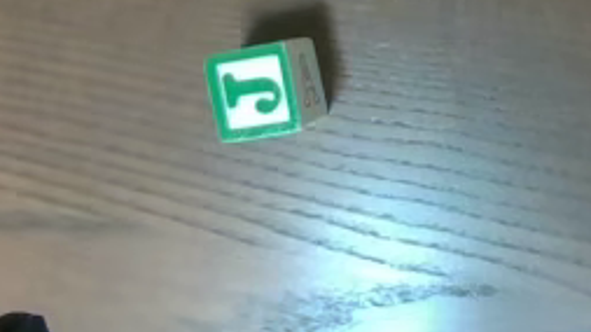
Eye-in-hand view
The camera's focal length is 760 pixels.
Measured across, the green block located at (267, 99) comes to 3.8 centimeters.
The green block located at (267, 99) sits 24.7 centimeters from the camera.
